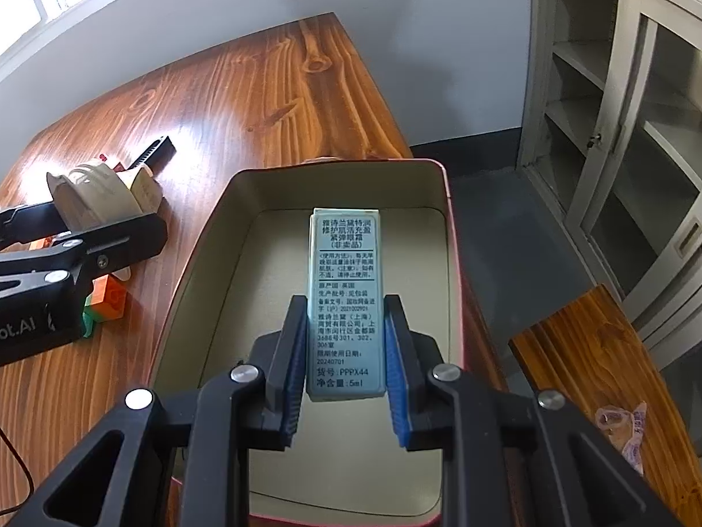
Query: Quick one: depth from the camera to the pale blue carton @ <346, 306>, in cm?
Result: 10.9 cm
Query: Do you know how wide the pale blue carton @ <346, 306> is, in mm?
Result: 24 mm
